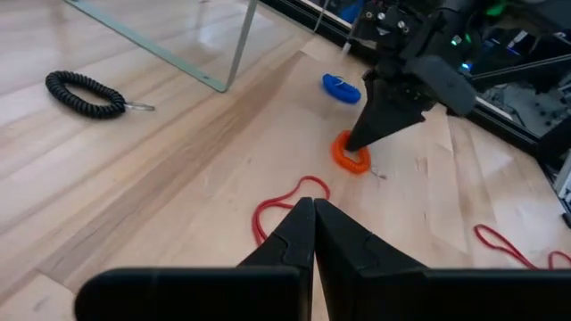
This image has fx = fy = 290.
Please determine whether the surface at (316, 115) is closer to the camera than the surface at (361, 185). Answer in JSON.
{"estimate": false}
How much distance separates the camera from the surface at (549, 239)? [centimetres] Answer in JSON.
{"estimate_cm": 35.2}
How much distance separates the camera from the surface at (497, 175)? [centimetres] Answer in JSON.
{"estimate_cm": 42.4}
What's the camera depth reading for the surface at (313, 215)? [centimetres] Answer in JSON.
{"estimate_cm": 8.8}
Please verify whether the lens is less than 28 centimeters from the surface at (130, 185). Answer in JSON.
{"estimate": true}
Please tell me the depth of the surface at (311, 28) as seen from the camera. [centimetres] Answer in JSON.
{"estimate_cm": 54.5}
